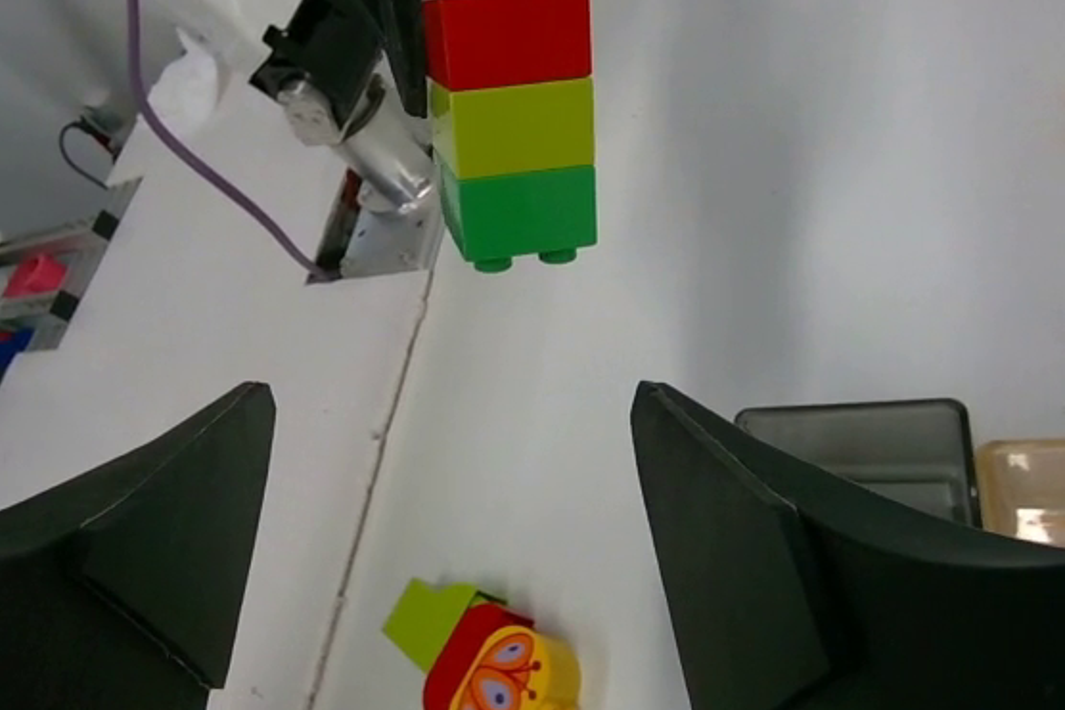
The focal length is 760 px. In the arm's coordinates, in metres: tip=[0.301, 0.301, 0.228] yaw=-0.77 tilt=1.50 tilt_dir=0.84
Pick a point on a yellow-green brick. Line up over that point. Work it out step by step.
Yellow-green brick: at (514, 129)
Going straight down, the gripper lands at: (764, 632)
Gap right in the picture ≈ 0.023 m, after correcting for the viewing angle (in raw pixels, the point is left of the landing spot)
Gap up in the picture ≈ 0.055 m
Picture right, in the arm's axes = (cos(yaw), sin(yaw)) = (cos(-0.77), sin(-0.77)) = (0.718, -0.696)
Picture up, in the arm's axes = (-sin(yaw), cos(yaw)) = (0.696, 0.718)
Move = gap right * picture right + gap up * picture up = 0.023 * (0.718, -0.696) + 0.055 * (0.696, 0.718) = (0.055, 0.023) m
Target = tip + move = (0.301, 0.301) + (0.055, 0.023) = (0.356, 0.324) m
Distance to move = sqrt(0.055^2 + 0.023^2) = 0.060 m
Lined up before the move (within 0.02 m)? 0.060 >= 0.02, so no
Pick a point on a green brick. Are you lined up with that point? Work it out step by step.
Green brick: at (500, 219)
Going straight down, the gripper lands at: (764, 632)
Gap right in the picture ≈ 0.013 m, after correcting for the viewing angle (in raw pixels, the point is left of the landing spot)
Gap up in the picture ≈ 0.043 m
Picture right, in the arm's axes = (cos(yaw), sin(yaw)) = (cos(-0.77), sin(-0.77)) = (0.718, -0.696)
Picture up, in the arm's axes = (-sin(yaw), cos(yaw)) = (0.696, 0.718)
Move = gap right * picture right + gap up * picture up = 0.013 * (0.718, -0.696) + 0.043 * (0.696, 0.718) = (0.039, 0.022) m
Target = tip + move = (0.301, 0.301) + (0.039, 0.022) = (0.340, 0.323) m
Distance to move = sqrt(0.039^2 + 0.022^2) = 0.045 m
Lined up (within 0.02 m)? 0.045 >= 0.02, so no
